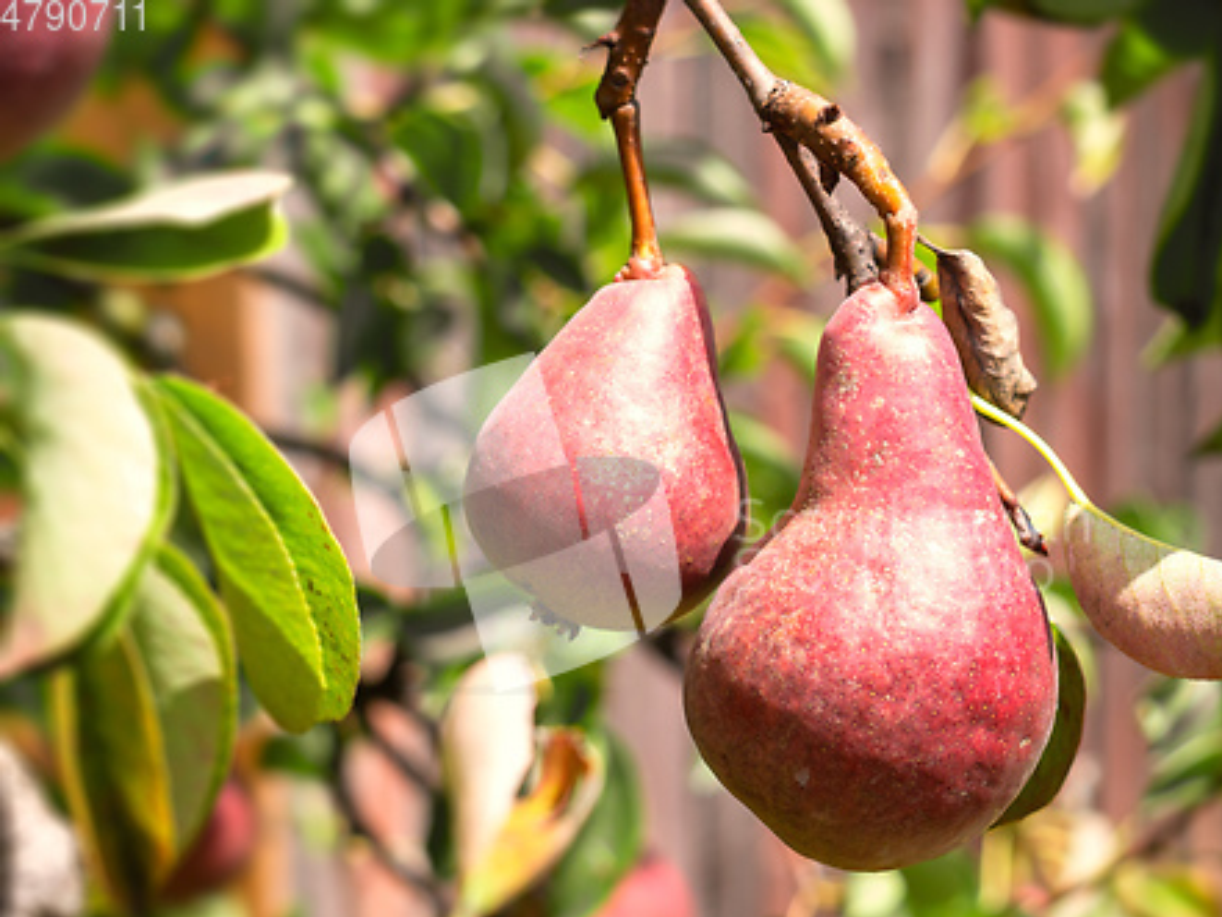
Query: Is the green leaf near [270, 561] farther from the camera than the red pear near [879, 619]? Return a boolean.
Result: true
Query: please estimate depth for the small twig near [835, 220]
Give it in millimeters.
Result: 347 mm
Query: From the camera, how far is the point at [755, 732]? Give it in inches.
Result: 13.4 in
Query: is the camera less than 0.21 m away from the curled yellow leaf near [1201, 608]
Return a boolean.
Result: false
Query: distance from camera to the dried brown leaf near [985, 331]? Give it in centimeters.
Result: 36.1 cm
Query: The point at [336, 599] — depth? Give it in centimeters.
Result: 37.4 cm
